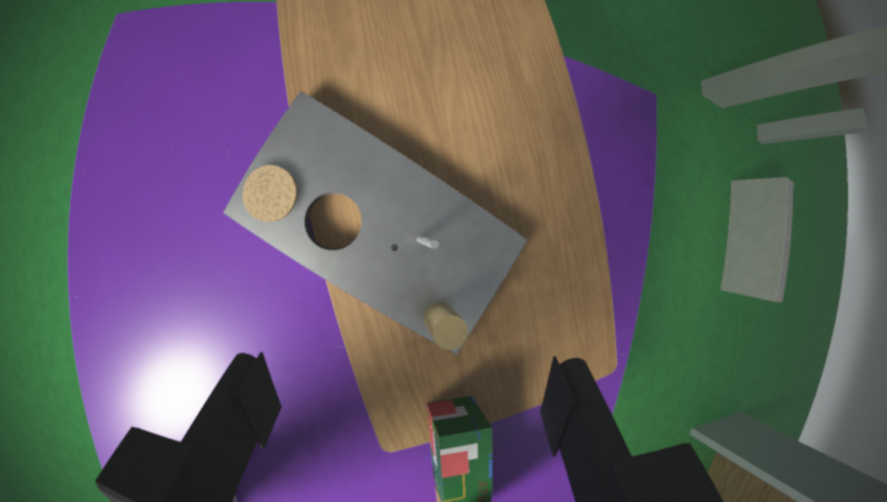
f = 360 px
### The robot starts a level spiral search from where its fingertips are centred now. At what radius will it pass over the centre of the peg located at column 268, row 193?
About 4.2 inches

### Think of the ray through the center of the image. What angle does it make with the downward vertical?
About 13°

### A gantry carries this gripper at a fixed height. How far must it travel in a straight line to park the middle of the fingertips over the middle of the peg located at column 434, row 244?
About 1.7 inches

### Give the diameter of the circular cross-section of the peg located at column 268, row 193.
About 1.6 inches

